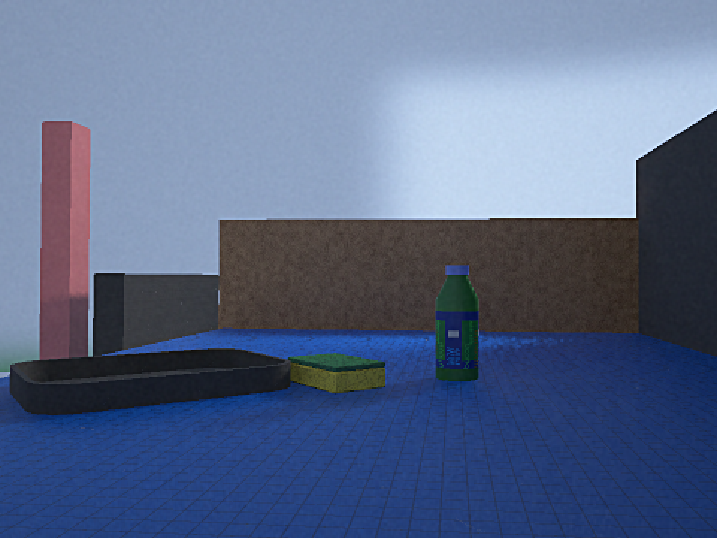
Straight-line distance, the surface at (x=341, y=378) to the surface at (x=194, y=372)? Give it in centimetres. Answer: 16
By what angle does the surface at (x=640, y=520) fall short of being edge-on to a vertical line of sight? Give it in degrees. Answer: 90
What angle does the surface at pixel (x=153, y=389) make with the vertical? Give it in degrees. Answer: 0
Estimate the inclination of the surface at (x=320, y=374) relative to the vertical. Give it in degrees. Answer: 1
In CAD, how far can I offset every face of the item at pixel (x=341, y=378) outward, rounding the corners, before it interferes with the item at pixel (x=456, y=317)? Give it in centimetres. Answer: 9
